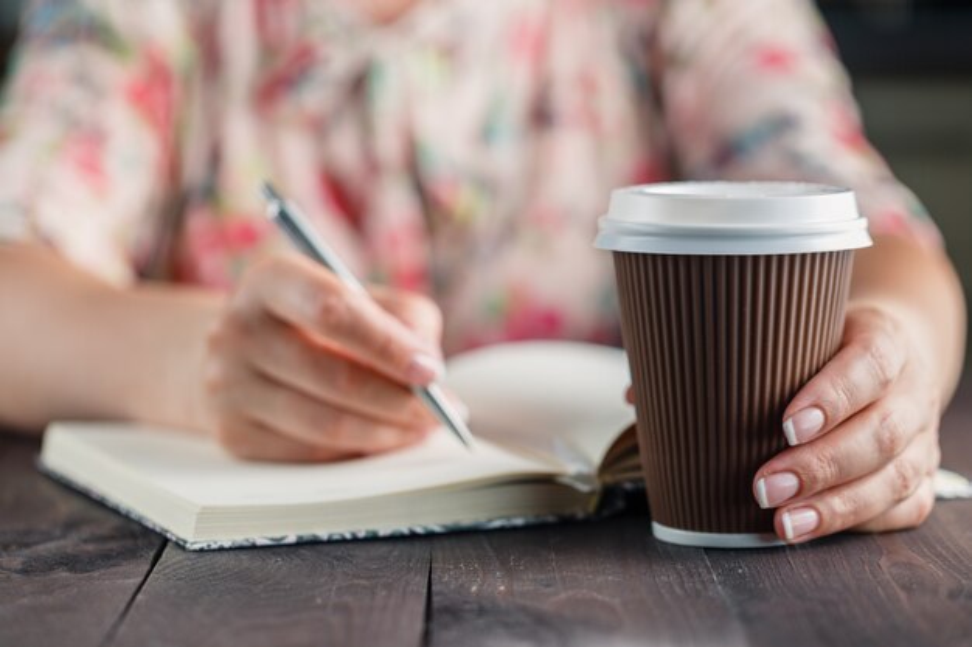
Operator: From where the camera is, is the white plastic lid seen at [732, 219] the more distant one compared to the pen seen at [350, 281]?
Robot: Nope
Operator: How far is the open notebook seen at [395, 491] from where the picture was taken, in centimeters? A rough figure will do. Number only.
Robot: 79
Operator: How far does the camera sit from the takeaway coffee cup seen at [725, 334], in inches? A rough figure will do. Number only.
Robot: 29
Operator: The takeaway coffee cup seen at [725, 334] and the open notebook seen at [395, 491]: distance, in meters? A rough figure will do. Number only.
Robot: 0.14
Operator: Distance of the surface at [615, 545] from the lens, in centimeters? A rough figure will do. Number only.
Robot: 78
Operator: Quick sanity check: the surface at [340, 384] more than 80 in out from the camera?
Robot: Nope
